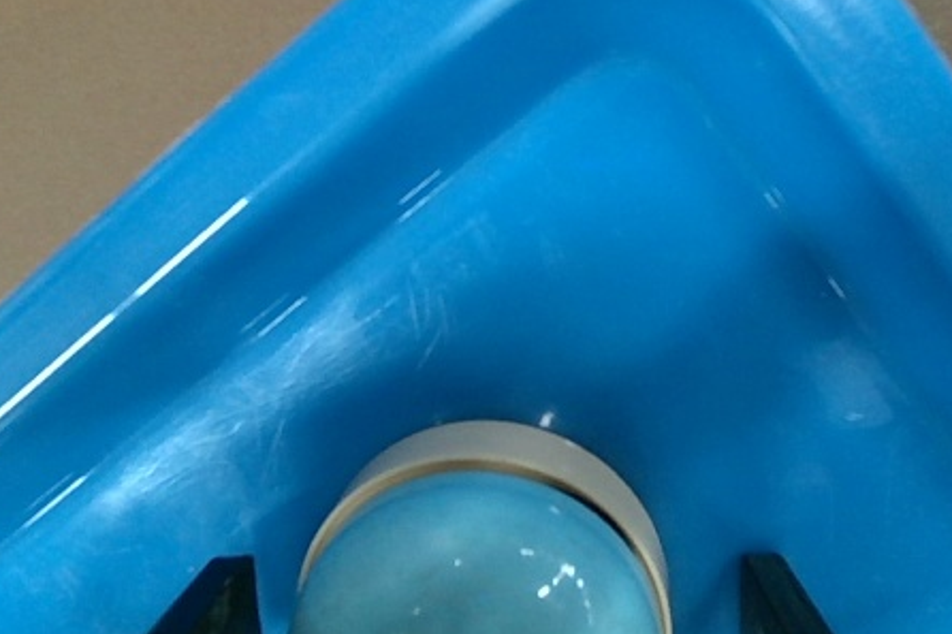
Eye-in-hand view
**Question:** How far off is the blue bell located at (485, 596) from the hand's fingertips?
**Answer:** approx. 0.056 m

